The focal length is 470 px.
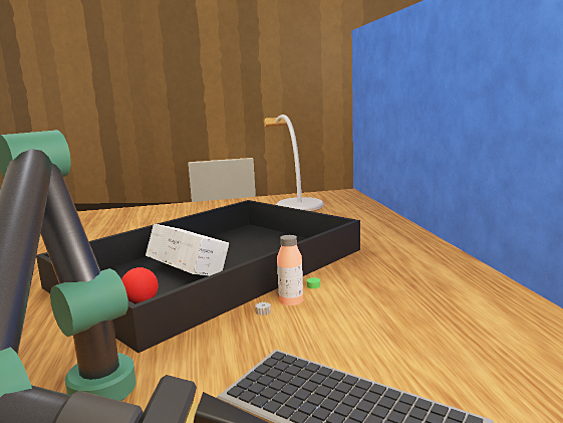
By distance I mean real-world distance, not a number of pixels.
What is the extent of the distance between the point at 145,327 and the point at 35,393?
1.244 ft

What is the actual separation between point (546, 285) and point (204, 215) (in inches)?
32.22

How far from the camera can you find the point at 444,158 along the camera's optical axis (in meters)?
1.146

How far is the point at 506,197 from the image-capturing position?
924mm

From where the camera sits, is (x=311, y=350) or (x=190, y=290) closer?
(x=311, y=350)

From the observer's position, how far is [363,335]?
748 millimetres

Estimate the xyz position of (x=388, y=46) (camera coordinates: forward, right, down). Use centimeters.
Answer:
(140.4, 32.5, -49.7)

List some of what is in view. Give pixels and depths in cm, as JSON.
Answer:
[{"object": "keyboard", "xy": [348, 407], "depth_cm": 55.5}, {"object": "bottle", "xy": [289, 271], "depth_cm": 84.6}, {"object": "box", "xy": [187, 250], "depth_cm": 97.5}]

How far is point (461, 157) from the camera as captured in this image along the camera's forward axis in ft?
3.512

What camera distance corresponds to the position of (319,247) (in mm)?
1022

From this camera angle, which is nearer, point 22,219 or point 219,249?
point 22,219

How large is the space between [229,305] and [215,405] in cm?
43.9

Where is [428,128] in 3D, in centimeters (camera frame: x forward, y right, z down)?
(121.2, 38.1, -21.7)

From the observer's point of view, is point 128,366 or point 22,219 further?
point 128,366

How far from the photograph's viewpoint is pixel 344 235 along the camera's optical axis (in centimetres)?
108.4

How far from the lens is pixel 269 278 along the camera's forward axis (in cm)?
91.9

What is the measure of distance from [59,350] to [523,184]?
0.858 meters

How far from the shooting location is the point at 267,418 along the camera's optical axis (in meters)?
0.549
